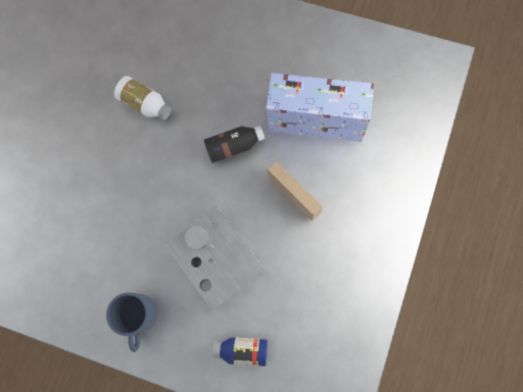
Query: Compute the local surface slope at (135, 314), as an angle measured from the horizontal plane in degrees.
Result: 0°
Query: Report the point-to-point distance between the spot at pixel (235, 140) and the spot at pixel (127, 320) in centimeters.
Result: 42.2 centimeters
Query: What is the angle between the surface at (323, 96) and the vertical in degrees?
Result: 90°
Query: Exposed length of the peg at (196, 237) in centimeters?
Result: 1.3 centimeters
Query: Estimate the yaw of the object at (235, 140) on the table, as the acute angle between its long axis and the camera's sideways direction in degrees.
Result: 19°
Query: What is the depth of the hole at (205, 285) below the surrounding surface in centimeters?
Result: 2.4 centimeters
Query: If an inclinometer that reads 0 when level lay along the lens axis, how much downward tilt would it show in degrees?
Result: 78°
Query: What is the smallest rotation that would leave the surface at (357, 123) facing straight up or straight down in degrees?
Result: 89°
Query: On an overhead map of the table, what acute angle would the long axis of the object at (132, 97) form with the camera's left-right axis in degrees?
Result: 32°
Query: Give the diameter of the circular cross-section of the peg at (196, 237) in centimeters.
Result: 4.4 centimeters
